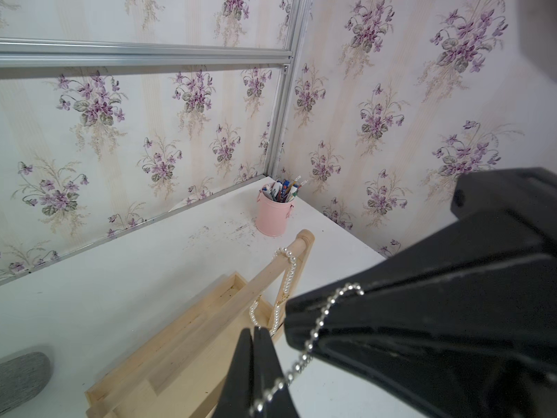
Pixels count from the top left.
So how far away from us is the spot at (264, 272) in this picture?
Answer:
27.6cm
Relative to the camera, is the spot at (222, 179) farther off than the spot at (93, 293)?
Answer:
yes
Tell me how far into the scene the spot at (12, 81) sits, measured from the camera.
Answer:
33.6cm
